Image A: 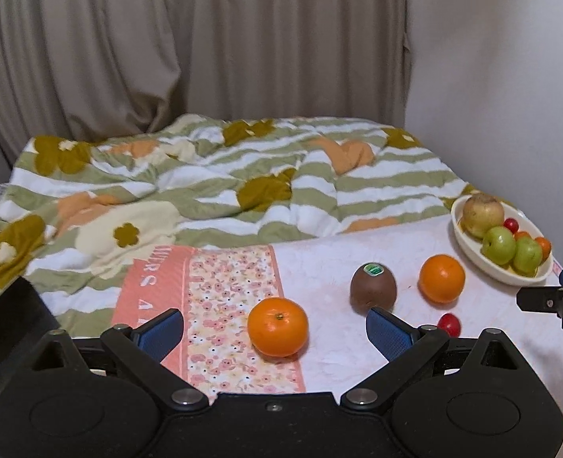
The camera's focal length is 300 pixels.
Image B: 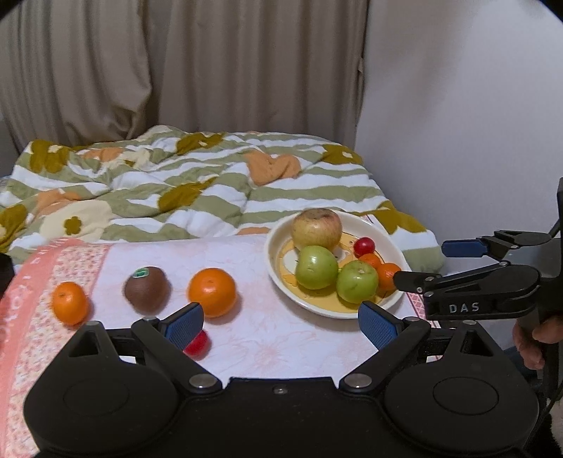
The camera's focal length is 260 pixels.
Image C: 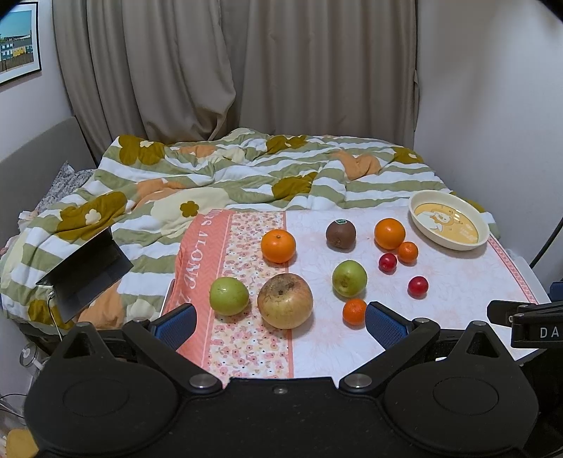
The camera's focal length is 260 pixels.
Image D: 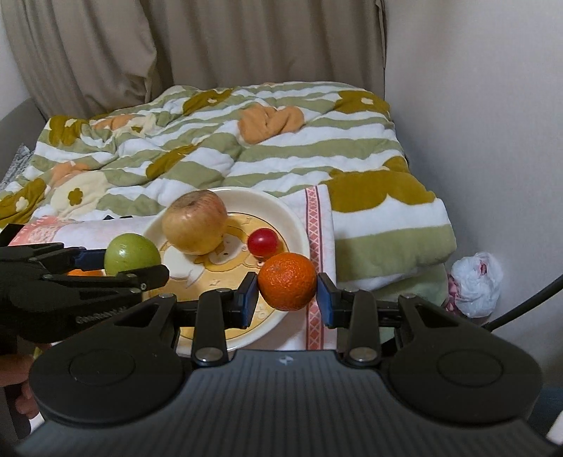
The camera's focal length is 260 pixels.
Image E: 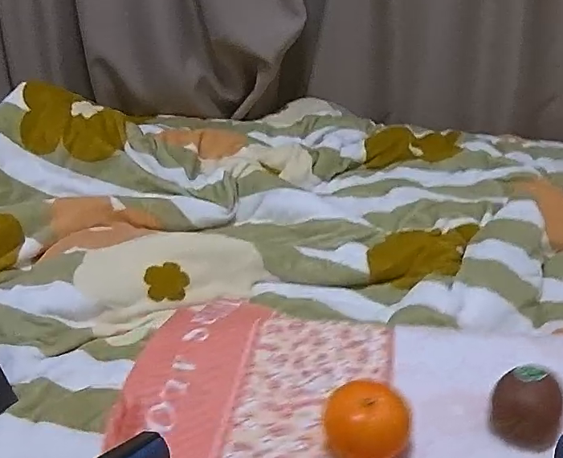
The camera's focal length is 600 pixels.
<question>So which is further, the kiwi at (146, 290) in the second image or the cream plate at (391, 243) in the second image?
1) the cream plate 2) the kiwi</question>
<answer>1)</answer>
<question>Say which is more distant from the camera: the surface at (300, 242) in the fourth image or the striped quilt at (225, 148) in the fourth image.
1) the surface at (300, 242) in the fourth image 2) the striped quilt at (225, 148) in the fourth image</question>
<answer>2)</answer>
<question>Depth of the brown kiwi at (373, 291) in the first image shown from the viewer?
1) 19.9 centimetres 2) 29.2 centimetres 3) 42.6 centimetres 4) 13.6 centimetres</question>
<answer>2)</answer>
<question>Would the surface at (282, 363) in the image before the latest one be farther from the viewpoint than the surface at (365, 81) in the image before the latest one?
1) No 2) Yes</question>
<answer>1)</answer>
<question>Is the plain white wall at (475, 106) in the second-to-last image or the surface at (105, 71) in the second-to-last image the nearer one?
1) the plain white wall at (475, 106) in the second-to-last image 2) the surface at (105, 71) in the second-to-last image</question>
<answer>1)</answer>
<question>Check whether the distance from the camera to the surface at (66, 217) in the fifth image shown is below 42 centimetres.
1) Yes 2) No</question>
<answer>2)</answer>
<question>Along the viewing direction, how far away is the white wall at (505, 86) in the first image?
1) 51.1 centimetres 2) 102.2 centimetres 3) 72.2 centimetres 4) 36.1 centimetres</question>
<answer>3)</answer>
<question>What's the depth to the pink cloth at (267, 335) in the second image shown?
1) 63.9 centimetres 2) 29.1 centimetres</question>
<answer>2)</answer>
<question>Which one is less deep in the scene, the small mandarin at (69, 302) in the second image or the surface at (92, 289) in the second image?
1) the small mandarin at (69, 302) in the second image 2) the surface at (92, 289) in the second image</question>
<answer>1)</answer>
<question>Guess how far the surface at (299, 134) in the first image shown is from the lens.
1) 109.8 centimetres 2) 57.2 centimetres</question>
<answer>1)</answer>
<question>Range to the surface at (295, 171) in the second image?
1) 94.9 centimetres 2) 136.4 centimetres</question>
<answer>1)</answer>
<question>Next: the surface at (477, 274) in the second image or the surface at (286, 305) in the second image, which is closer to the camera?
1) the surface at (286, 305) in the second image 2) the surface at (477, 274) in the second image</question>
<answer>2)</answer>
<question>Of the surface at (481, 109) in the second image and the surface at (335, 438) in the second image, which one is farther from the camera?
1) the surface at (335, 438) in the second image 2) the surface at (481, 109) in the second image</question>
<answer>2)</answer>
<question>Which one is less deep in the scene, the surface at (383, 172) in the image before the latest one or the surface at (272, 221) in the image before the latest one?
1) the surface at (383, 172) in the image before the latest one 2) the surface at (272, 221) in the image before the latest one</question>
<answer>2)</answer>
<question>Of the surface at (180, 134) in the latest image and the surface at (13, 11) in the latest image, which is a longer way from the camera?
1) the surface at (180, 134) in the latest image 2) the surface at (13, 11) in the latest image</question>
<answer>2)</answer>
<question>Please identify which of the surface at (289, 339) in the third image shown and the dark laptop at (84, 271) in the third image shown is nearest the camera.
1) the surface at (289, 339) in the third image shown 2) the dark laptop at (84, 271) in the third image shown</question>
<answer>1)</answer>
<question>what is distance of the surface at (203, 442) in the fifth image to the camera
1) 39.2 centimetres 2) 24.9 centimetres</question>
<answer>1)</answer>
